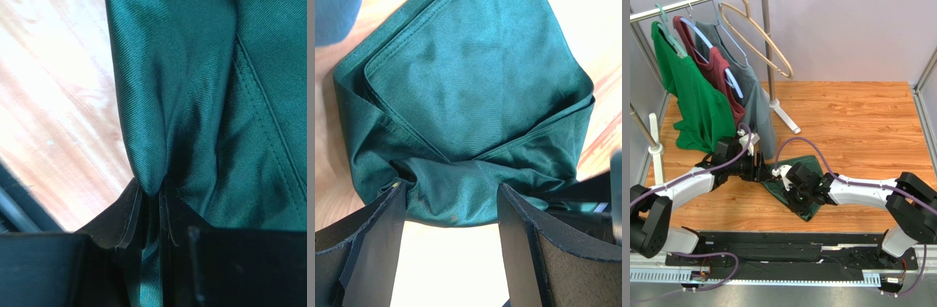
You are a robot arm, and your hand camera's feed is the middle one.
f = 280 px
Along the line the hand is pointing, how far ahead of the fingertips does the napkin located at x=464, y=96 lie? 10.1 centimeters
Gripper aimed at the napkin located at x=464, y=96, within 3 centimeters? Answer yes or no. yes
